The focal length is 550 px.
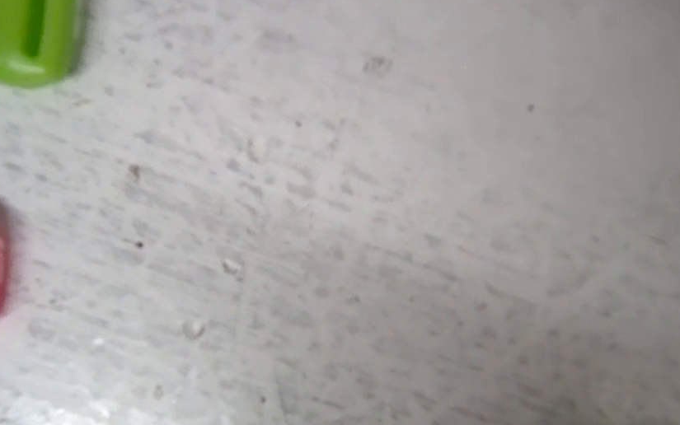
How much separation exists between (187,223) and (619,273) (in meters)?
0.07

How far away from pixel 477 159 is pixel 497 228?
10 mm

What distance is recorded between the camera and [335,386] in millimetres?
88

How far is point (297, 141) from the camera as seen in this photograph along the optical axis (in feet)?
0.29

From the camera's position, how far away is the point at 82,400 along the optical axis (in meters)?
0.09

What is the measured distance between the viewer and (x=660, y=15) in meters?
0.09

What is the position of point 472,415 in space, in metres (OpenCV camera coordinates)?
(0.022, 0.032, 0.087)

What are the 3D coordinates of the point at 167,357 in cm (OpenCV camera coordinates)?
(-2.8, 2.3, 9.0)

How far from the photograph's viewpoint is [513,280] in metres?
0.09

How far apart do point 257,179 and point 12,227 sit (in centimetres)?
4.0

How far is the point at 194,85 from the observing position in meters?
0.09

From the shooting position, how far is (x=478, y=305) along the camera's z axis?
3.44 inches

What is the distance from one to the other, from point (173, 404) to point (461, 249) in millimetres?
53

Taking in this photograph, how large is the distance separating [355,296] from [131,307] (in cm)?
3.6

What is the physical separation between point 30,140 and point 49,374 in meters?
0.04

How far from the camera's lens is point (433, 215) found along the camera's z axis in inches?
3.45

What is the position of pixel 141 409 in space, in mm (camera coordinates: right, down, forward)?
(-33, 31, 90)

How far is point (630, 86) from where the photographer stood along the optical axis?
86mm
